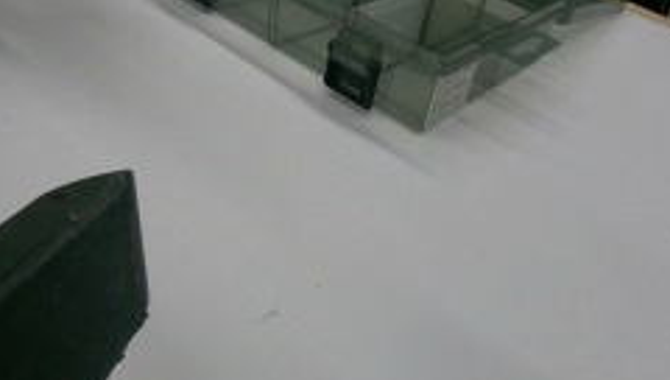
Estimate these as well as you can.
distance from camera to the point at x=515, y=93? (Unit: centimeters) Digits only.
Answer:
30.8
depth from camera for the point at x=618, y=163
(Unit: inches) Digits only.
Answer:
10.7
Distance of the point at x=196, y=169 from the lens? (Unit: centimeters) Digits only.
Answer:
23.0
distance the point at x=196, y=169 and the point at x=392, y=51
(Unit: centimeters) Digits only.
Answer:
9.3
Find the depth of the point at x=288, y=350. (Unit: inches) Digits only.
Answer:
6.9
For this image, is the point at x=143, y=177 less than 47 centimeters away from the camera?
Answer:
Yes.
